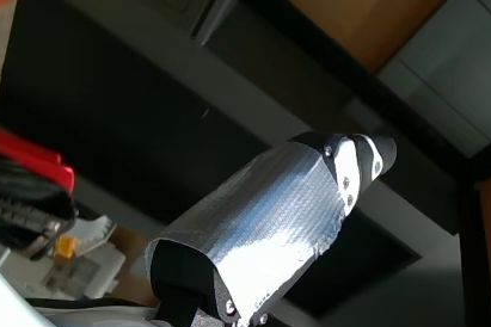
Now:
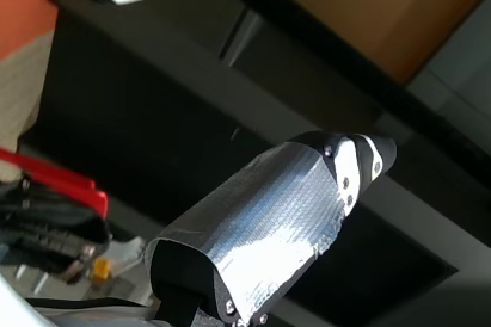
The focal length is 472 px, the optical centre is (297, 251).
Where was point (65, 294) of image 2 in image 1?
[28, 271]
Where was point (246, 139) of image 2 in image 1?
[215, 119]
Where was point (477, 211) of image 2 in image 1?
[441, 200]
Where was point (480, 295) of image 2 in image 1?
[442, 281]
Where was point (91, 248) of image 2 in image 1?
[56, 224]
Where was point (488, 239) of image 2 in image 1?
[449, 226]
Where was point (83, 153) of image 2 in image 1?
[46, 128]
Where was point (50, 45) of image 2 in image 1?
[13, 13]
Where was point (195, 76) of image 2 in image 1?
[165, 54]
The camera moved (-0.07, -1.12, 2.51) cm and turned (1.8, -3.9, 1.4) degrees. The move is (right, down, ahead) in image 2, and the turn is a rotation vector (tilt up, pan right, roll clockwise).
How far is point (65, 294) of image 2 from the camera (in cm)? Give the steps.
In image 1: (28, 271)
Lens distortion: small
Without the rotation = (28, 271) rotated by (-1.8, 3.9, -1.4) degrees = (69, 291)
Shift in x = 69 − 65 = 4 px, too small to triangulate
Estimated depth ≈ 377.7 cm
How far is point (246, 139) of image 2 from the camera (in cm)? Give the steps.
In image 1: (215, 119)
Lens distortion: small
Without the rotation = (215, 119) rotated by (-1.8, 3.9, -1.4) degrees = (245, 138)
Shift in x = 245 − 246 = -1 px, too small to triangulate
Estimated depth ≈ 251.0 cm
